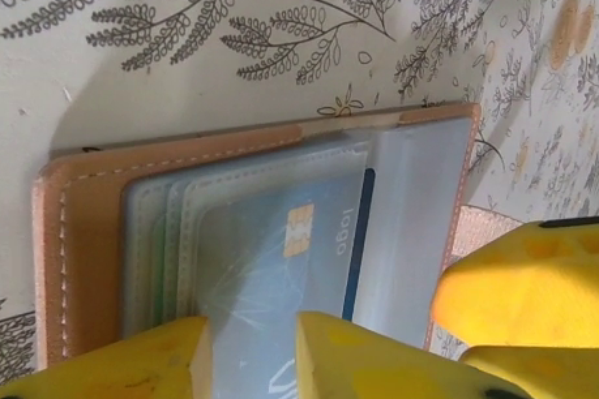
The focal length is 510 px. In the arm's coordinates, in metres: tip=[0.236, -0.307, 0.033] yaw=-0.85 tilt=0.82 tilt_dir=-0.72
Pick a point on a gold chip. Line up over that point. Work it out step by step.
Gold chip: at (300, 231)
Where the gripper would land: (224, 321)
Gap right in the image ≈ 0.023 m
Gap up in the image ≈ 0.011 m
Image right, in the arm's axes = (cos(yaw), sin(yaw)) = (cos(-0.85), sin(-0.85)) = (0.660, -0.751)
Image up, in the arm's axes = (-sin(yaw), cos(yaw)) = (0.751, 0.660)
Move = gap right · image right + gap up · image up = 0.023 · (0.660, -0.751) + 0.011 · (0.751, 0.660) = (0.023, -0.010) m
Target = tip + move = (0.236, -0.307) + (0.023, -0.010) = (0.259, -0.317) m
Length of the move = √(0.023² + (-0.010)²) = 0.025 m
Lined up to begin with (within 0.02 m)? 0.025 ≥ 0.02, so no
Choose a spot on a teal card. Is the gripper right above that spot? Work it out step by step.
Teal card: at (272, 257)
Where the gripper would land: (224, 321)
Gap right in the image ≈ 0.014 m
Gap up in the image ≈ 0.008 m
Image right, in the arm's axes = (cos(yaw), sin(yaw)) = (cos(-0.85), sin(-0.85)) = (0.660, -0.751)
Image up, in the arm's axes = (-sin(yaw), cos(yaw)) = (0.751, 0.660)
Move = gap right · image right + gap up · image up = 0.014 · (0.660, -0.751) + 0.008 · (0.751, 0.660) = (0.015, -0.005) m
Target = tip + move = (0.236, -0.307) + (0.015, -0.005) = (0.251, -0.312) m
Length of the move = √(0.015² + (-0.005)²) = 0.016 m
Lined up (within 0.02 m)? 0.016 < 0.02, so yes
